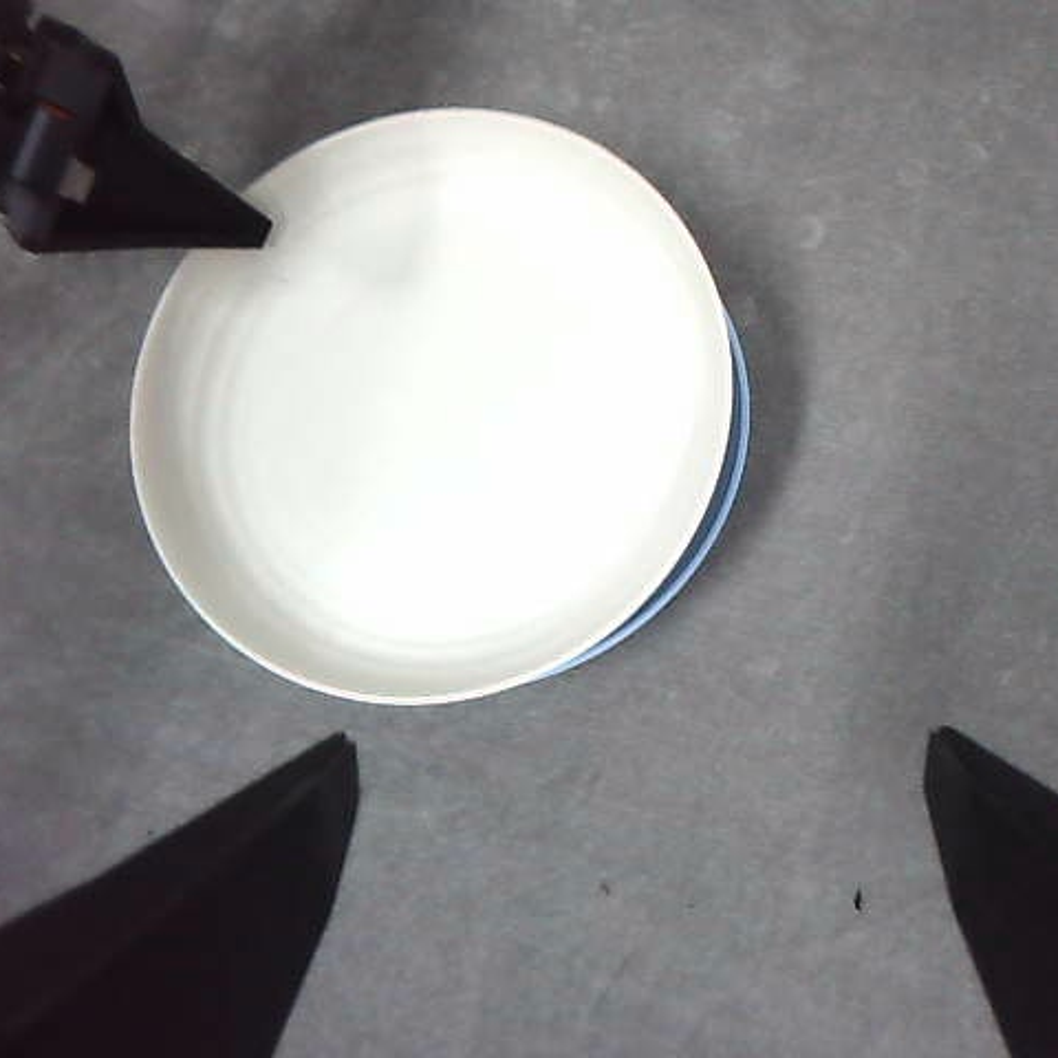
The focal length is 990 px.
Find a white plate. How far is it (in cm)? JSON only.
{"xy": [437, 408], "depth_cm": 37.0}
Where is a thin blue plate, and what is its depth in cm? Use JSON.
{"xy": [724, 497], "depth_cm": 34.6}
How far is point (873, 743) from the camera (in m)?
0.334
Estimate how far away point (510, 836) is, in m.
0.337
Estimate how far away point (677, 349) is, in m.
0.356
